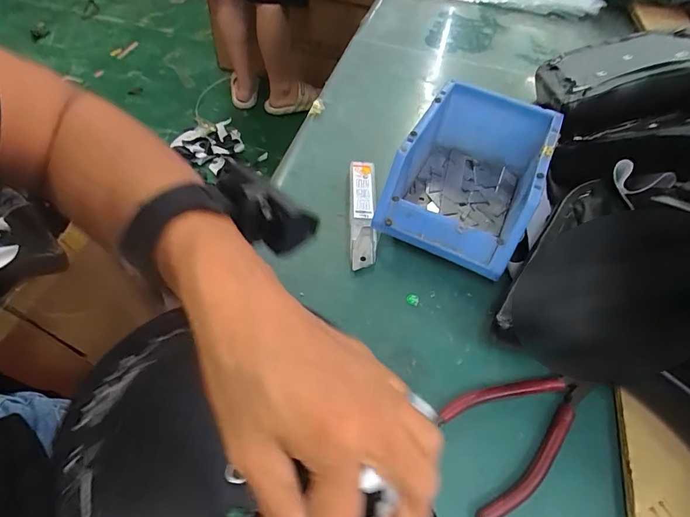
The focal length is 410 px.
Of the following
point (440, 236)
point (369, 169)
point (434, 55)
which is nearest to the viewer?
point (440, 236)

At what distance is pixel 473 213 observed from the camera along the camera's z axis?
0.396 meters

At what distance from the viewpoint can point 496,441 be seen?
276 millimetres

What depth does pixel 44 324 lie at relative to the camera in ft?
1.882

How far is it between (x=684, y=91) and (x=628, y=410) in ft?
1.022

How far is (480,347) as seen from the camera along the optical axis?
318mm

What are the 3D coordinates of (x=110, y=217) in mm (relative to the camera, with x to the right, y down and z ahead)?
(-129, -22, 223)

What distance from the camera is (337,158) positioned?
436mm

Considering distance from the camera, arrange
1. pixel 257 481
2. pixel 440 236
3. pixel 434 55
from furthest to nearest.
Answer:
1. pixel 434 55
2. pixel 440 236
3. pixel 257 481

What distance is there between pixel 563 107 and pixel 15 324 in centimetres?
70.2

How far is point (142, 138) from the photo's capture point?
253 mm

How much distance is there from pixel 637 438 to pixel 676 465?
2.5 cm

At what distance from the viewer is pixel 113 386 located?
0.228 m

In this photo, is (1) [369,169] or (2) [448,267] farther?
(1) [369,169]

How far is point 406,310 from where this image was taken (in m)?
0.337

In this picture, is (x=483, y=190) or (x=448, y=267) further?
(x=483, y=190)

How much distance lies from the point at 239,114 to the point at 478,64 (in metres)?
1.245

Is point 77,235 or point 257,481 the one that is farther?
point 77,235

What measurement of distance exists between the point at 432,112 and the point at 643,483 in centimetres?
32.3

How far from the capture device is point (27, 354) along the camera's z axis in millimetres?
552

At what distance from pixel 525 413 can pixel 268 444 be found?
0.203 m

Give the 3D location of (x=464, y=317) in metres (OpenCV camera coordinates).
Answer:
(0.098, 0.048, 0.334)

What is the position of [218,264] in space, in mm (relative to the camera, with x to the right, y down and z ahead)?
(-57, 3, 184)
